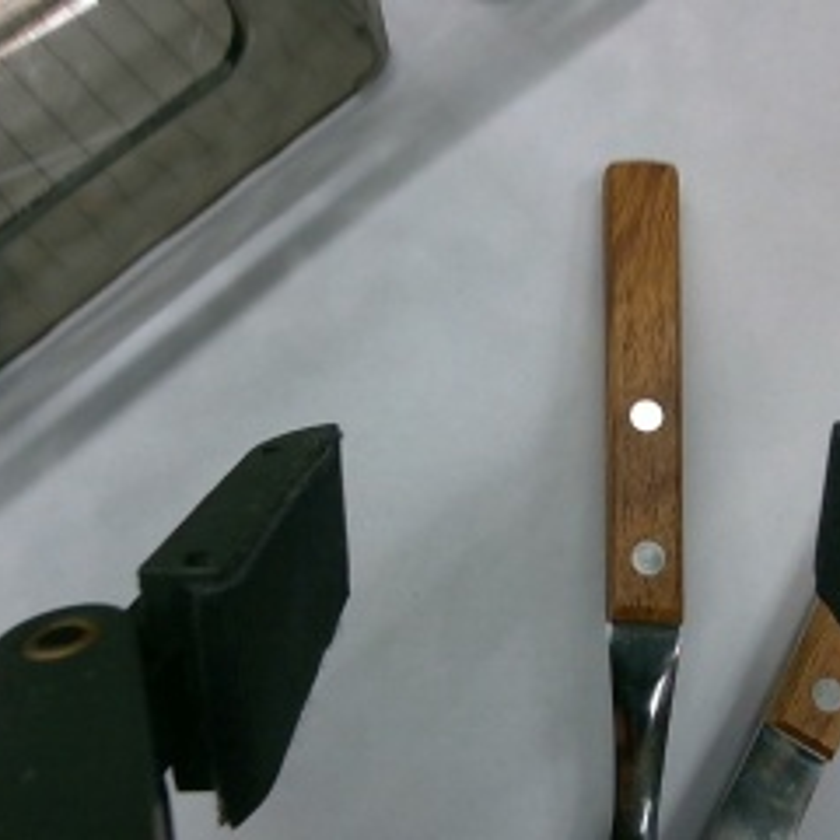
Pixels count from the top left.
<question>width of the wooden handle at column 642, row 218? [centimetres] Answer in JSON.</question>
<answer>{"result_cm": 1.4}</answer>
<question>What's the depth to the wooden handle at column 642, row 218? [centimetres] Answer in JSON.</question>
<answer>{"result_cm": 16.0}</answer>
